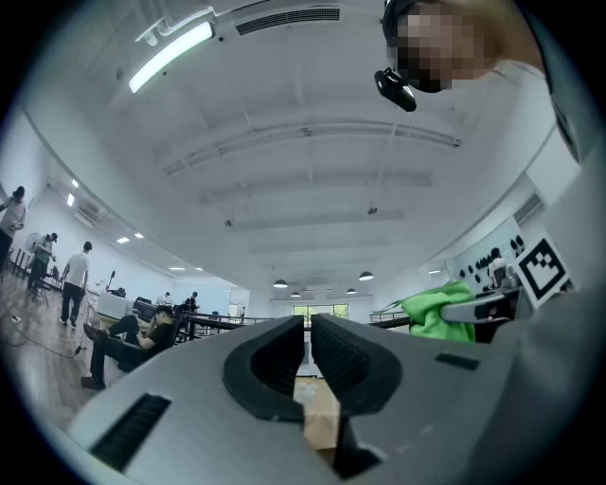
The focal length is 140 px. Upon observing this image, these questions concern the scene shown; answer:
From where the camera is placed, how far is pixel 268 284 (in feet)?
20.862

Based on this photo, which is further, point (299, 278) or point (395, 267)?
point (299, 278)

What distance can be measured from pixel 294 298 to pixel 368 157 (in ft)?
20.507

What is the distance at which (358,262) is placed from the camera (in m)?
5.560

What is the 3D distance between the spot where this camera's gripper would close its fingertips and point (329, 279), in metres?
6.768

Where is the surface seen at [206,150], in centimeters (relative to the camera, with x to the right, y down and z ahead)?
(-157.6, -149.5, 181.4)

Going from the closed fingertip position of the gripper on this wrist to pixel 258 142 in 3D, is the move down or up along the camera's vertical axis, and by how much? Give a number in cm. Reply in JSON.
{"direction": "up", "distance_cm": 156.7}

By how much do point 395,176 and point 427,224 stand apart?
7.438 feet

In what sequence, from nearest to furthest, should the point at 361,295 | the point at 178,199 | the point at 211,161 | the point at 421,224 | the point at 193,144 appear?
the point at 193,144
the point at 211,161
the point at 178,199
the point at 421,224
the point at 361,295

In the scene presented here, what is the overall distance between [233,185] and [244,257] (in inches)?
116.27

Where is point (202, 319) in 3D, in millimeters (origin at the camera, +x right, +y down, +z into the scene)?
(-1147, 878, 1288)

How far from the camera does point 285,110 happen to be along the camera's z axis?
1438mm

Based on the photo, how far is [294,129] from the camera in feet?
5.521

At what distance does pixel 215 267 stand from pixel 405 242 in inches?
243.39

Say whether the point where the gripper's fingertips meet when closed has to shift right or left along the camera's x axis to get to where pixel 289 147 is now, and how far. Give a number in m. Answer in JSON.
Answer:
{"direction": "left", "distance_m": 0.248}

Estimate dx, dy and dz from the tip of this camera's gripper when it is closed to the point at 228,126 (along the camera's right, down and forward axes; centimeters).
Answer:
(-108.6, -171.2, 145.9)

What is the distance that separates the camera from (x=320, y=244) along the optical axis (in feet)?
15.201

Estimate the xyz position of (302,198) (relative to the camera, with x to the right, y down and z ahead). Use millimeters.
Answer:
(-33, -992, 3159)

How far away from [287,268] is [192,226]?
3.796 m

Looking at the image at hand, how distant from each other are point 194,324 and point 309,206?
311.2 cm

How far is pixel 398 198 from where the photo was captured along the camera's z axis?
9.881ft

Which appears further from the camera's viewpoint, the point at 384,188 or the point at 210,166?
the point at 384,188

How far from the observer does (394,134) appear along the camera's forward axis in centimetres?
162.6

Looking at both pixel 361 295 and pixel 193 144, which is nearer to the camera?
pixel 193 144

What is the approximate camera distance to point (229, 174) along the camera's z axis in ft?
8.087

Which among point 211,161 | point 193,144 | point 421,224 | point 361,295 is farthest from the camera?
point 361,295

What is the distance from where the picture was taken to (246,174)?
2.519 metres
